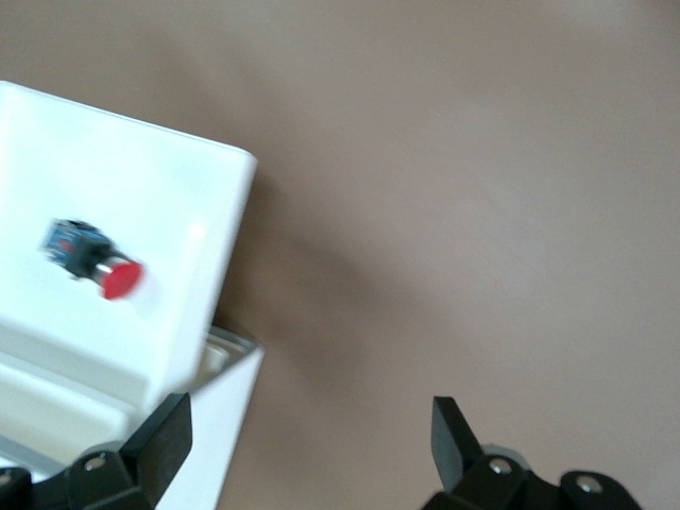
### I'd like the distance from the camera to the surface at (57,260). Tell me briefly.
It's 34.1 cm away.

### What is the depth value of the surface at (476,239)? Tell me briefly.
The surface at (476,239) sits about 44.4 cm away.

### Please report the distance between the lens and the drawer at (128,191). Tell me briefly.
Roughly 35.6 cm from the viewpoint.

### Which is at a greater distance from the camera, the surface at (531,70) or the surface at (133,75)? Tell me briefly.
The surface at (133,75) is farther.

